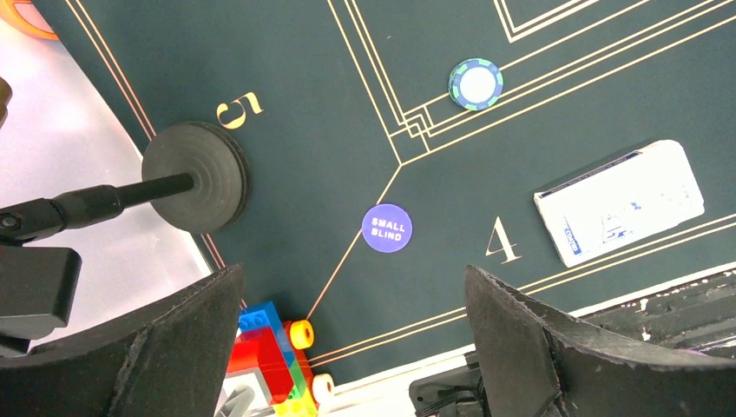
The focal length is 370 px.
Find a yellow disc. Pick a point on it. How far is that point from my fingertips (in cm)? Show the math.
Where the fingertips would meet: at (353, 273), depth ≈ 14.8 cm
Yellow disc: at (299, 334), depth ≈ 36.9 cm
Forward = object depth - fingertip depth = 36.9 - 14.8 = 22.1 cm
Right of the fingertips ≈ -6.5 cm
Down from the fingertips ≈ 9.7 cm
Straight-line distance = √(forward² + right² + down²) = √(22.1² + (-6.5)² + 9.7²) = 25.0 cm
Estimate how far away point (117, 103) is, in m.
0.367
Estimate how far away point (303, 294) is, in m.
0.383
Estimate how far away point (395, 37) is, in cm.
31.6
